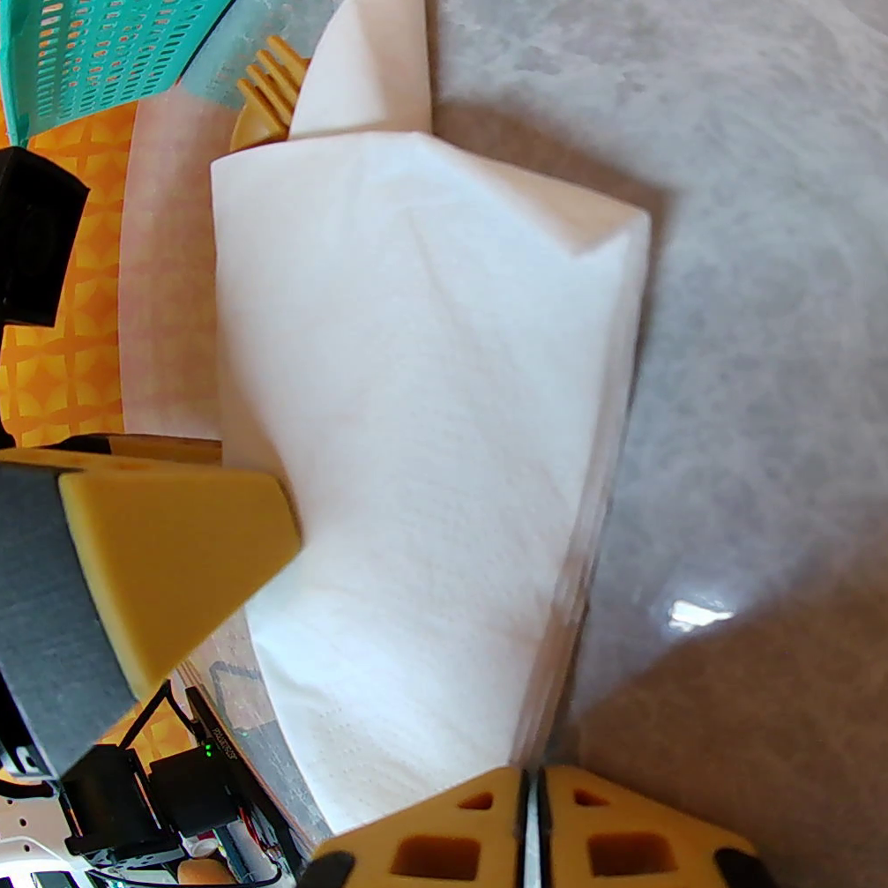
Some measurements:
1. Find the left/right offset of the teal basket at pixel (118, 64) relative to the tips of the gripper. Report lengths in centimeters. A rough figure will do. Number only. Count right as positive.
-20
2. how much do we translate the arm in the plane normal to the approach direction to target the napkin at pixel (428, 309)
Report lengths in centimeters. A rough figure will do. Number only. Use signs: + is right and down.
[-1, -7]
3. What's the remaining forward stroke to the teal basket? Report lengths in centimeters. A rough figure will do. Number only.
19
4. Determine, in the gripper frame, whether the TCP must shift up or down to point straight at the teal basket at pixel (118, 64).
up
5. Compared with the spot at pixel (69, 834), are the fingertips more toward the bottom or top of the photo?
top
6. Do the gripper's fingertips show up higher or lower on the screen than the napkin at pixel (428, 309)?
lower
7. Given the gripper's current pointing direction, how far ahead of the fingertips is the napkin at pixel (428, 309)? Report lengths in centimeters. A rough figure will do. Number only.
2
